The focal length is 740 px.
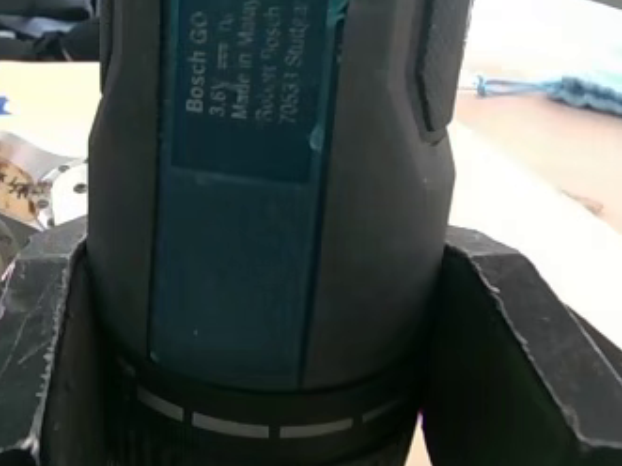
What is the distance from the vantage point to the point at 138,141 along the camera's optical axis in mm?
66

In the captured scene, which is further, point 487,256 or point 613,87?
point 613,87

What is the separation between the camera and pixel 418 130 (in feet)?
0.221

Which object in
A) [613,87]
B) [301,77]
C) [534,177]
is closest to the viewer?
[301,77]

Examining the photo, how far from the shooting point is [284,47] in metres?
0.061

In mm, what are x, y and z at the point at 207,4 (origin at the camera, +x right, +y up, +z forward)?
(-9, 19, 61)

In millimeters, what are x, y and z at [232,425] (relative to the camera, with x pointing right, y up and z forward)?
(-8, -19, 76)

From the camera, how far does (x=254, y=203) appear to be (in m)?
0.066

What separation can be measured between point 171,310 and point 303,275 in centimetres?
1.3

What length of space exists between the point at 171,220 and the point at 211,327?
11 millimetres

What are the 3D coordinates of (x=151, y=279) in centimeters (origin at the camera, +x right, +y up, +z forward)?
(-1.5, -0.5, 7.1)

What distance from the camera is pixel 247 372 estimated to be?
0.240 feet

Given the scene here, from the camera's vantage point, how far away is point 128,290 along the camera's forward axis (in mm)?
73

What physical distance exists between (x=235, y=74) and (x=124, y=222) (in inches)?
0.74

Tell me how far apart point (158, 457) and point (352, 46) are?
4.8 cm

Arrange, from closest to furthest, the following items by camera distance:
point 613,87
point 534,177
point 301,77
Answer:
point 301,77
point 534,177
point 613,87

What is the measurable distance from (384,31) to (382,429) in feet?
0.138

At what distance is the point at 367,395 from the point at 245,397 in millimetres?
12

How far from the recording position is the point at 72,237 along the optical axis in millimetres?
82

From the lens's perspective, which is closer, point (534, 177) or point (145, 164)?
point (145, 164)

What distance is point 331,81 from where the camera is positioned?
0.062 m

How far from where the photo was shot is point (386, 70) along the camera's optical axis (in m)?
0.063
